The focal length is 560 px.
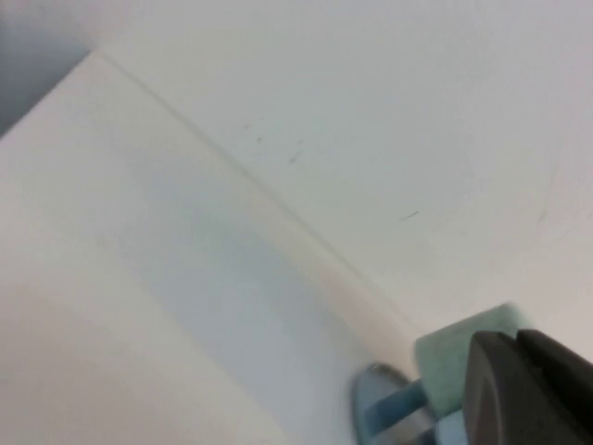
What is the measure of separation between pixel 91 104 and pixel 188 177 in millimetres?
95

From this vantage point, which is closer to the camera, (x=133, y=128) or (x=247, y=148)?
(x=133, y=128)

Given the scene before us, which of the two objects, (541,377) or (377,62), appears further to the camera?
(377,62)

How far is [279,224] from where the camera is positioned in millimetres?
558

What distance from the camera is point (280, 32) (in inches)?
21.38

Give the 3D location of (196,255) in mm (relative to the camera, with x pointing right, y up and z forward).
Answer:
(-71, -19, 412)

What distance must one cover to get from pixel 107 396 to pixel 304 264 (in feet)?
0.943

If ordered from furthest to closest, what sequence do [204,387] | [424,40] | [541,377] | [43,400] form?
[424,40] > [204,387] > [43,400] > [541,377]

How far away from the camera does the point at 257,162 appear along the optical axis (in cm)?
61.1

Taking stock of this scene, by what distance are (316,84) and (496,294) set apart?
0.345m

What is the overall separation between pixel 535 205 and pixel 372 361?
0.275m

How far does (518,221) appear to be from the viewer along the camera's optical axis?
25.39 inches

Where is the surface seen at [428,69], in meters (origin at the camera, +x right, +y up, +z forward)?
(0.135, 0.160, 0.561)

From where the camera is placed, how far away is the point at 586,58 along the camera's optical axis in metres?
0.556

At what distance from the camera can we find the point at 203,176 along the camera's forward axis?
0.503 meters

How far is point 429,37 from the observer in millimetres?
546

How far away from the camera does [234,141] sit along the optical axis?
0.599m

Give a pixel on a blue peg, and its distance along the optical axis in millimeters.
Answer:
(394,408), 481 millimeters
